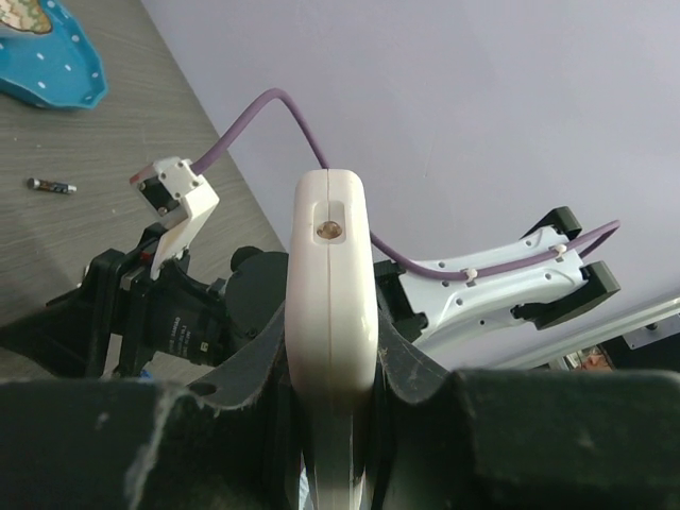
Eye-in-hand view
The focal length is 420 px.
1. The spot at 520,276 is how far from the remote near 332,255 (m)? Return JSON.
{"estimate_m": 0.317}
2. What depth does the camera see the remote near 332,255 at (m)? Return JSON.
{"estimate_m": 0.078}
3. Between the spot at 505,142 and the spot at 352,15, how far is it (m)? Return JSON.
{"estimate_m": 0.360}
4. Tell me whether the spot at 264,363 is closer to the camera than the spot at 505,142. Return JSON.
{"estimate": true}
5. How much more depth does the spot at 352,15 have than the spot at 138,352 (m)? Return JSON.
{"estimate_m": 0.463}
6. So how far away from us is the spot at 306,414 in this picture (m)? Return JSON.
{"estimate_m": 0.080}
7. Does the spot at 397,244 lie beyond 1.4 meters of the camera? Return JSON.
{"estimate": false}
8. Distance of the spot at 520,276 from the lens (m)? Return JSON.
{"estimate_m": 0.355}
